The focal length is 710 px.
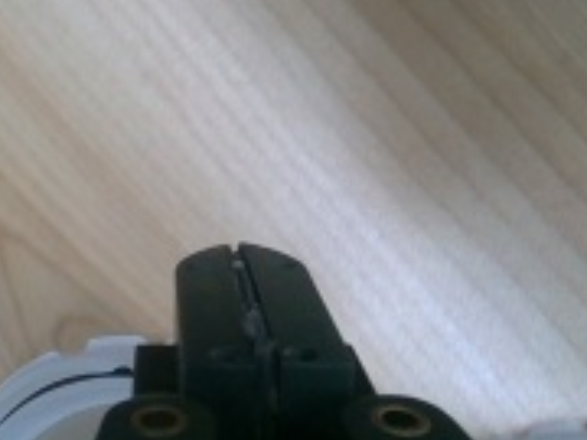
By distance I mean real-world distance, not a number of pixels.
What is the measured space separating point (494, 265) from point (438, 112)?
0.137ft

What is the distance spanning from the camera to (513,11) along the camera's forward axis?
0.660 ft

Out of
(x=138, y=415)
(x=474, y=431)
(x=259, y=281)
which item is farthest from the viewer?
(x=474, y=431)

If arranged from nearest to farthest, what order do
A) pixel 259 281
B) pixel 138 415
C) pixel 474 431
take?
pixel 138 415, pixel 259 281, pixel 474 431

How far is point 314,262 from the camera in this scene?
18.3cm

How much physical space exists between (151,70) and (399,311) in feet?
0.29

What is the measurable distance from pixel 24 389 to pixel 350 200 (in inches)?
3.72

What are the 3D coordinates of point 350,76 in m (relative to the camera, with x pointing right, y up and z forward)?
(0.014, 0.037, 0.193)

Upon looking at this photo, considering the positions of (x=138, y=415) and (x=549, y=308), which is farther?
(x=549, y=308)

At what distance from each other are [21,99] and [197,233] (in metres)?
0.06

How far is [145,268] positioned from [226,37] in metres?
0.07

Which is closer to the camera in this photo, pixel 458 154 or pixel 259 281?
pixel 259 281

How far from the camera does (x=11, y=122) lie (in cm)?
18.2

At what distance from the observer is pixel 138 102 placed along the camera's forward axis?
18.6 centimetres

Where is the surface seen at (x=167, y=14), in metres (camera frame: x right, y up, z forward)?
(-0.034, 0.055, 0.192)

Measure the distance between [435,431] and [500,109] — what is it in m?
0.14

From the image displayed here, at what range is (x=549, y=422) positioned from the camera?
0.18 m

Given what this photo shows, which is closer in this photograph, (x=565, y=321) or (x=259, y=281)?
(x=259, y=281)

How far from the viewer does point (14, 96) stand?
0.18 metres

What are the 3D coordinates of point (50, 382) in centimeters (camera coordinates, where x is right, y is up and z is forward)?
(-5.8, -3.9, 16.2)

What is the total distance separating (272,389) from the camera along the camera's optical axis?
79 millimetres

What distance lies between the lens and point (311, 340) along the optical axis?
0.08m

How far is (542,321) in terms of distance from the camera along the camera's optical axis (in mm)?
185
